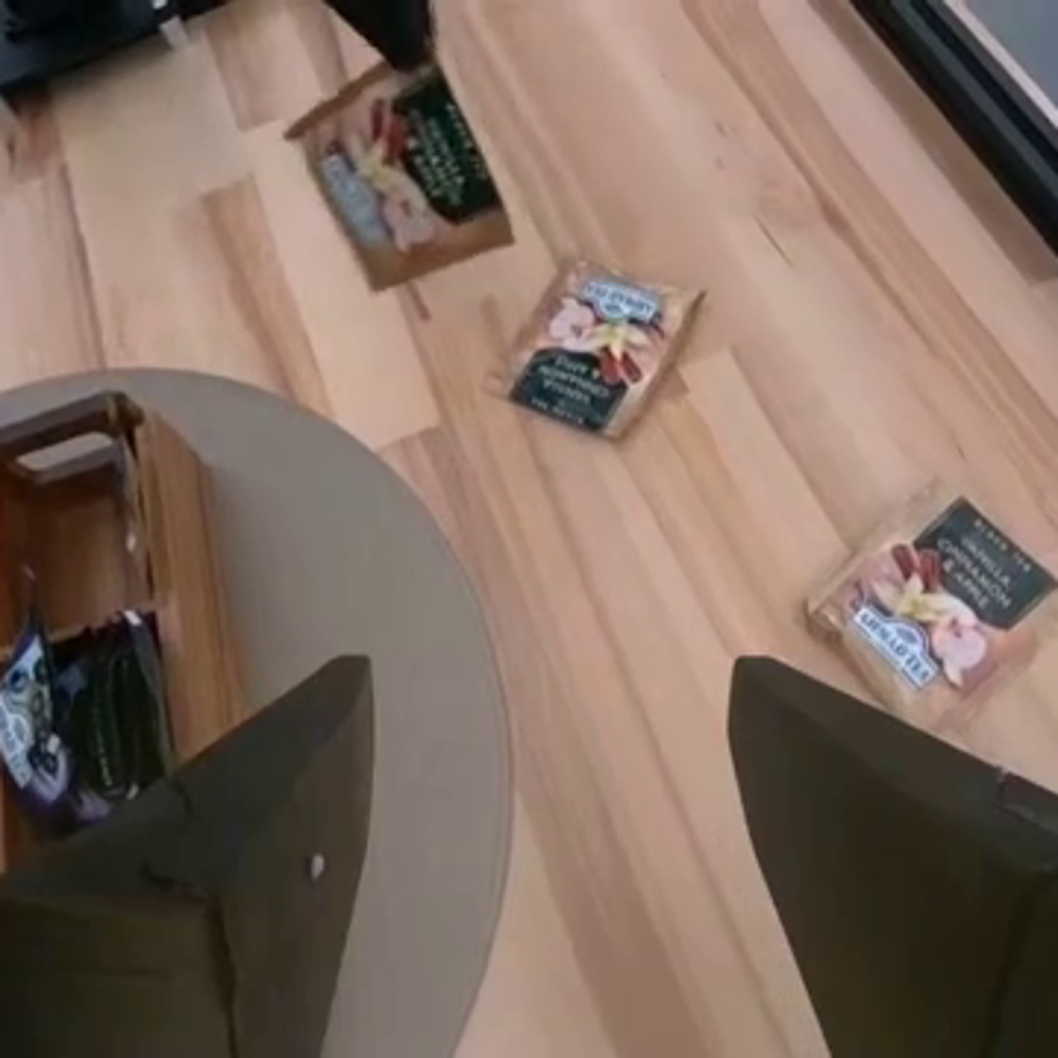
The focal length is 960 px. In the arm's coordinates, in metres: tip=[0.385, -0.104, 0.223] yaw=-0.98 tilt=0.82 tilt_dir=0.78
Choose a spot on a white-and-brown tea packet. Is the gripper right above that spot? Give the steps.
White-and-brown tea packet: pixel (601, 339)
Where the gripper would land: (641, 886)
Error right in the picture ≈ -0.001 m
Error up in the picture ≈ 0.211 m
Picture right, in the arm's axes = (cos(yaw), sin(yaw)) = (cos(-0.98), sin(-0.98)) = (0.557, -0.830)
Picture up, in the arm's axes = (-sin(yaw), cos(yaw)) = (0.830, 0.557)
Move = error right · picture right + error up · picture up = -0.001 · (0.557, -0.830) + 0.211 · (0.830, 0.557) = (0.175, 0.118) m
Goal = tip + move = (0.385, -0.104) + (0.175, 0.118) = (0.560, 0.014) m
Distance to move = √(0.175² + 0.118²) = 0.211 m
Lined up (within 0.02 m)? 0.211 ≥ 0.02, so no
